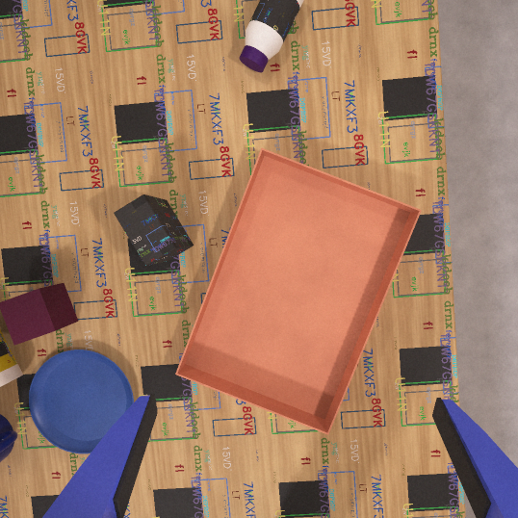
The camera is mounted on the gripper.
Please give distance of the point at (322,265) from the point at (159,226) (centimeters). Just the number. 19.3
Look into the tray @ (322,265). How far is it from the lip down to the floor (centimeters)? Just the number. 3.4
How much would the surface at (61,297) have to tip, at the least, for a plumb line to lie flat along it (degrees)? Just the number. 0
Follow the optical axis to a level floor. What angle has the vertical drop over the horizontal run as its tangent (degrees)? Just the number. 84
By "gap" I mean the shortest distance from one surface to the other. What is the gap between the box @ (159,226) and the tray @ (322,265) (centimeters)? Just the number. 3.9
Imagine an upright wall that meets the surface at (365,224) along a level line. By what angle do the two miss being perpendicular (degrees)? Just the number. 0
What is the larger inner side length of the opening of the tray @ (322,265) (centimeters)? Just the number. 26.9
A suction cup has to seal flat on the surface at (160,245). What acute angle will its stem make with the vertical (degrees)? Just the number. 0
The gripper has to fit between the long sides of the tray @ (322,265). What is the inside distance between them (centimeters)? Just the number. 18.4
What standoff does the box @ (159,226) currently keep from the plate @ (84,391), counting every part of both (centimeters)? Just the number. 13.8
